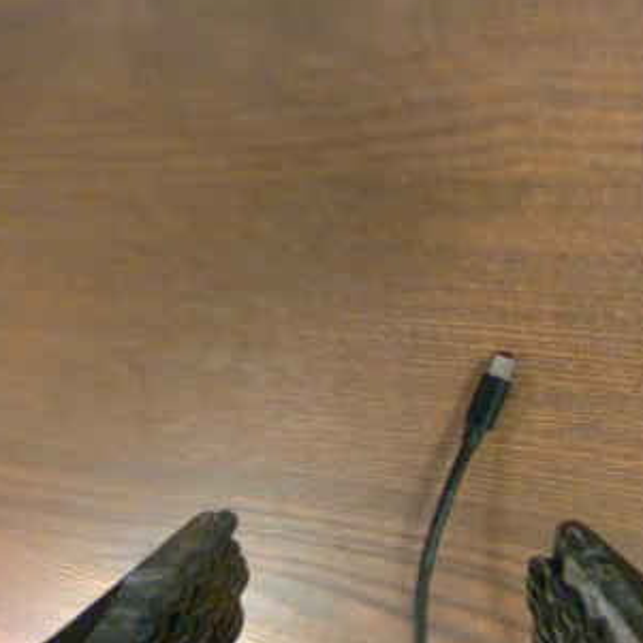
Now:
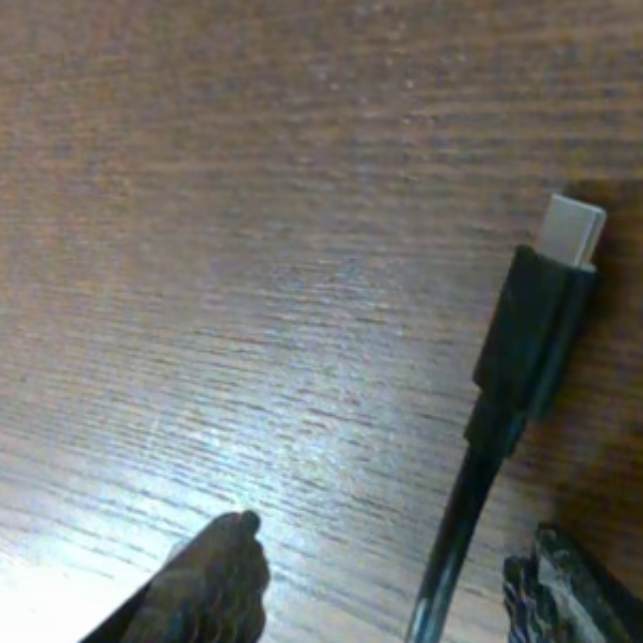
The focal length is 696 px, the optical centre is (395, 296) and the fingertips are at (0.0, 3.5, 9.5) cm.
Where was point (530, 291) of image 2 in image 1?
[485, 385]
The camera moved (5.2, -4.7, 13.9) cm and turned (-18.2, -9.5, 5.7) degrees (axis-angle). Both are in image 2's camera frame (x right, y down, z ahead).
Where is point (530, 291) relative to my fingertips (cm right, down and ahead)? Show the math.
Match in image 1: (485, 385)
Lens distortion: small
Corrected for the turn = (485, 385) rotated by (18.2, 9.5, -5.7) degrees = (606, 145)
Parallax in y = 145 - 291 = -146 px
Pixels from centre = 145 - 296 = -151 px
Depth = (focal length × move down - pixels from centre × move ahead) / parallax = (696 × (-4.7) - (-151) × 13.9) / (-146) = (-3271.2 - (-2098.9)) / (-146) = -1172.3 / (-146) = 8.0 cm
Right of the camera = (x - centre x) × depth / focal length = (530 - 395) × 8.0 / 696 = 1.6 cm
Down from the camera = (y - centre y) × depth / focal length = (291 - 296) × 8.0 / 696 = -0.1 cm
From the fingertips = (right, down, depth) - fingertips = (1.6, -0.1, 8.0) - (0.0, 3.5, 9.5) = (1.6, -3.6, -1.5) cm
Between the fingers? no
